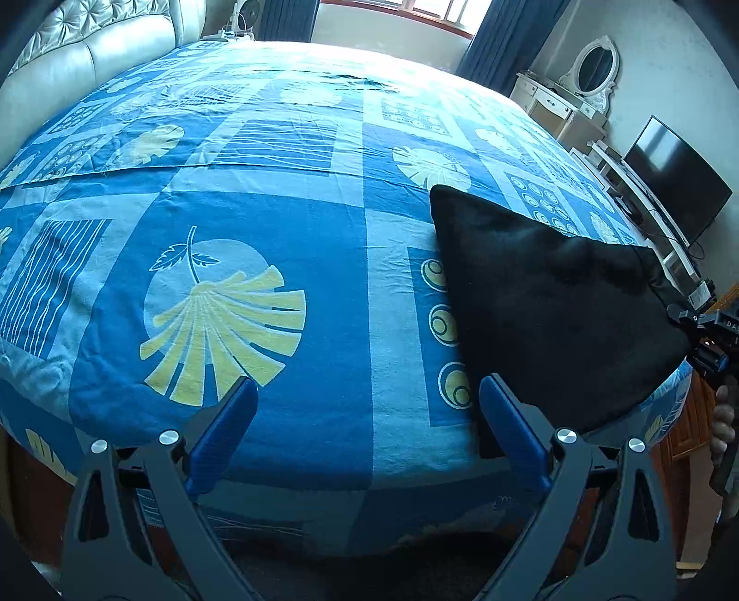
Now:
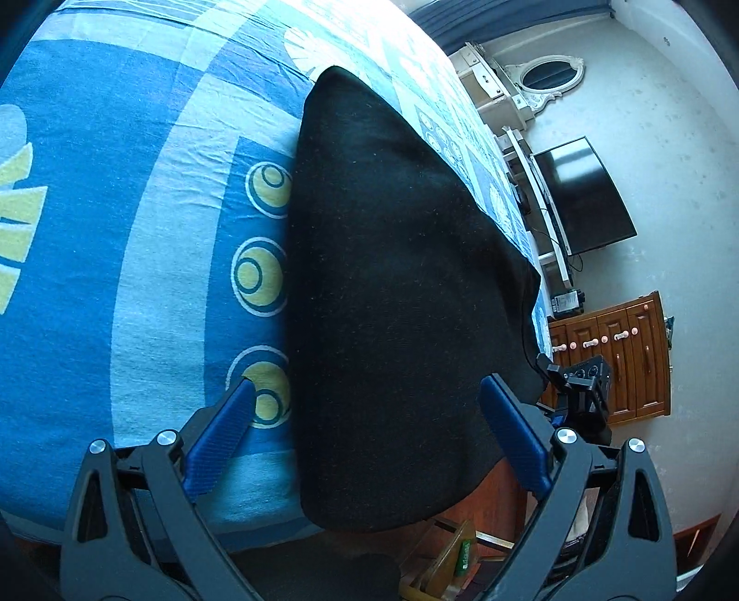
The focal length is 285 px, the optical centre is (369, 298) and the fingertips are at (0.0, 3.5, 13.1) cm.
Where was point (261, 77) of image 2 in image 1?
[399, 201]
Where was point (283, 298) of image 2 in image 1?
[460, 335]
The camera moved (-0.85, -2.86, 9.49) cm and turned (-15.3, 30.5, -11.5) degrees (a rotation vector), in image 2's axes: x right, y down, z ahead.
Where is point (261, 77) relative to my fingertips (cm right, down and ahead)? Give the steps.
Match in image 1: (399, 201)
Lens distortion: too large to triangulate
Depth ≈ 14.1 cm
Right of the camera ≈ -7.4 cm
Down from the camera ≈ -15.2 cm
From the fingertips = (right, down, depth) - fingertips = (-7.4, -15.2, 14.1) - (0.0, 3.5, 13.1) = (-7.4, -18.7, 1.0) cm
Would closing now pinch that exact spot? no
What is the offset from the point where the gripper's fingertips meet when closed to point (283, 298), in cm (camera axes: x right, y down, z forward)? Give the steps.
Match in image 1: (460, 335)
Lens distortion: too large to triangulate
Depth ≈ 13.0 cm
Right of the camera = (x - centre x) × depth / focal length = (283 - 369) × 13.0 / 285 = -3.9 cm
Down from the camera = (y - centre y) × depth / focal length = (298 - 298) × 13.0 / 285 = 0.0 cm
From the fingertips = (right, down, depth) - fingertips = (-3.9, 0.0, 13.0) - (0.0, 3.5, 13.1) = (-3.9, -3.5, -0.1) cm
Would closing now pinch that exact spot? no
